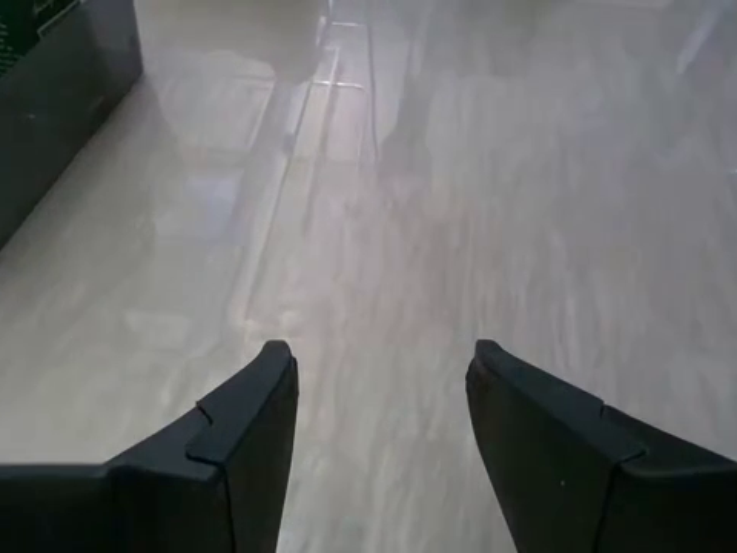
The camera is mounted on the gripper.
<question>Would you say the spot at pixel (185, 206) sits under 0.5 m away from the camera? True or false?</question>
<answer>True</answer>
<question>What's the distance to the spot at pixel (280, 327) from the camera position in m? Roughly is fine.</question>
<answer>0.19</answer>
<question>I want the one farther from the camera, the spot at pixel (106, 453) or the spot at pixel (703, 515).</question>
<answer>spot at pixel (106, 453)</answer>
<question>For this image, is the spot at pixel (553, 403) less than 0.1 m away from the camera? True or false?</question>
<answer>True</answer>
